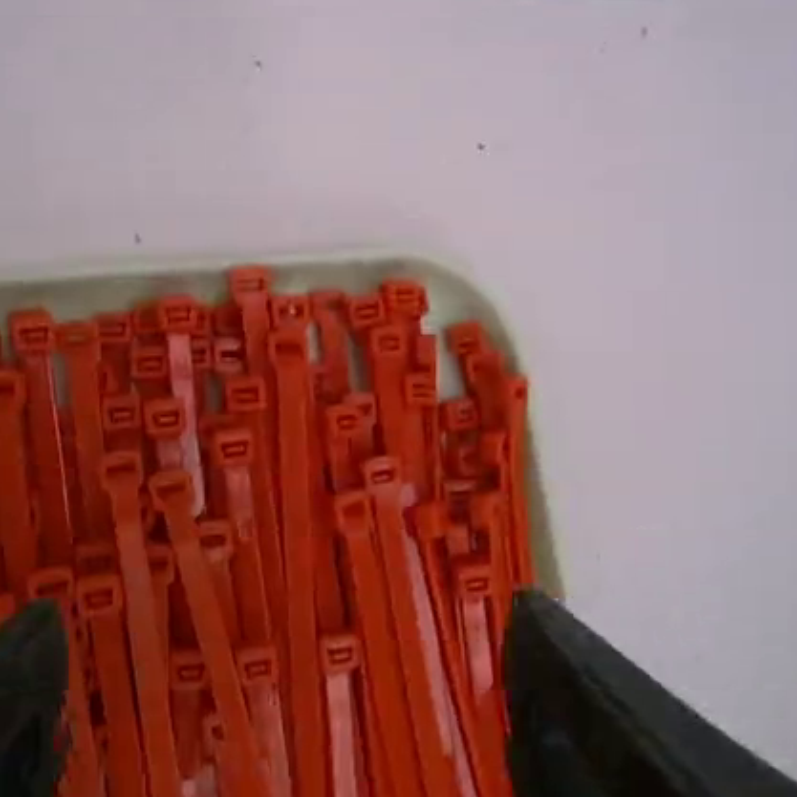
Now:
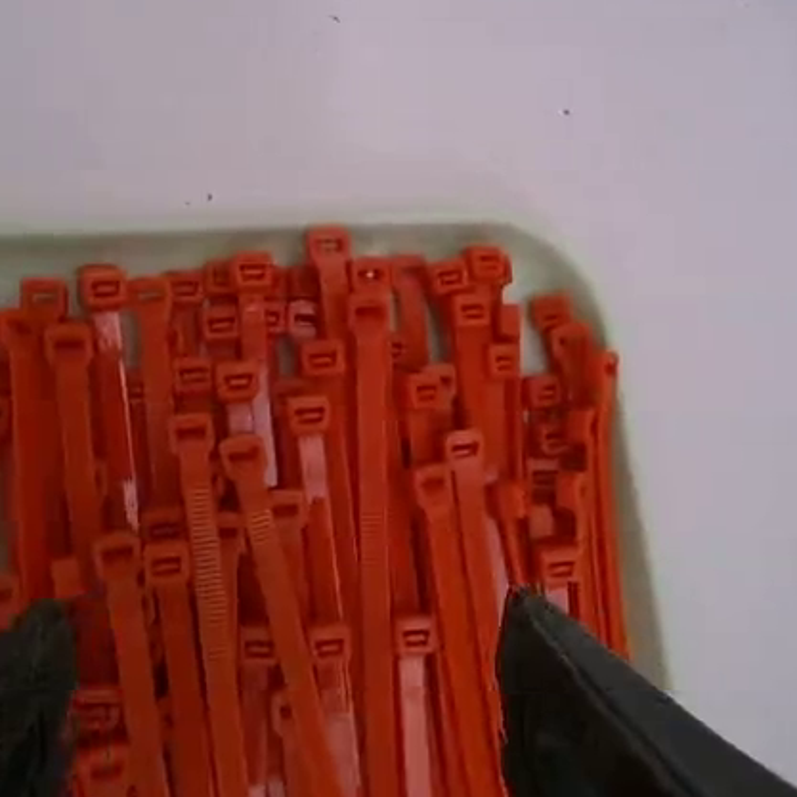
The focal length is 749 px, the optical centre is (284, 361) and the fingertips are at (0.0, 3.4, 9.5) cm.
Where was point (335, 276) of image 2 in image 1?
[257, 313]
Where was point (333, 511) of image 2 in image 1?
[259, 539]
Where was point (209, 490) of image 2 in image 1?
[139, 523]
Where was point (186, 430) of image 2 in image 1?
[116, 467]
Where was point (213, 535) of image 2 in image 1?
[144, 566]
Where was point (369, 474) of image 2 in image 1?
[293, 503]
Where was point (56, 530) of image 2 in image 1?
out of view
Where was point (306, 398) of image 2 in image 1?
[231, 432]
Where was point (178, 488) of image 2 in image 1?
[110, 523]
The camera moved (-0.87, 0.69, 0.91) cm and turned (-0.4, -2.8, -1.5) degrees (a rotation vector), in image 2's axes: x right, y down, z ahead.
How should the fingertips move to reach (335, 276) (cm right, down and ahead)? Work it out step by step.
Match in image 1: (257, 313)
Lens distortion: small
With the camera's turn undone = (257, 313) rotated by (0.4, 2.8, 1.5) degrees = (295, 308)
Disparity in x = 295 − 335 = -40 px
Pixels from centre = 295 − 284 = 11 px
Depth = (focal length × move right − pixels from centre × move ahead) ÷ disparity = (749 × (-0.87) − 11 × 0.91) ÷ (-40) = (-651.63 − 10.01) ÷ (-40) = -661.64 ÷ (-40) = 16.5 cm
Right of the camera = (x − centre x) × depth ÷ focal length = (335 − 284) × 16.5 ÷ 749 = 1.1 cm
Down from the camera = (y − centre y) × depth ÷ focal length = (276 − 361) × 16.5 ÷ 749 = -1.9 cm
From the fingertips = (right, down, depth) − fingertips = (1.1, -1.9, 16.5) − (0.0, 3.4, 9.5) = (1.1, -5.3, 7.0) cm
Would the fingertips close on that exact spot? no
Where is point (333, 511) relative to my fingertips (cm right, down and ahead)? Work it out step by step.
Match in image 1: (259, 539)
Lens distortion: small
With the camera's turn undone = (259, 539) rotated by (0.4, 2.8, 1.5) degrees = (291, 533)
Disparity in x = 291 − 333 = -42 px
Pixels from centre = 291 − 284 = 7 px
Depth = (focal length × move right − pixels from centre × move ahead) ÷ disparity = (749 × (-0.87) − 7 × 0.91) ÷ (-42) = (-651.63 − 6.37) ÷ (-42) = -658 ÷ (-42) = 15.7 cm
Right of the camera = (x − centre x) × depth ÷ focal length = (333 − 284) × 15.7 ÷ 749 = 1.0 cm
Down from the camera = (y − centre y) × depth ÷ focal length = (511 − 361) × 15.7 ÷ 749 = 3.1 cm
From the fingertips = (right, down, depth) − fingertips = (1.0, 3.1, 15.7) − (0.0, 3.4, 9.5) = (1.0, -0.3, 6.2) cm
Would the fingertips close on that exact spot? no
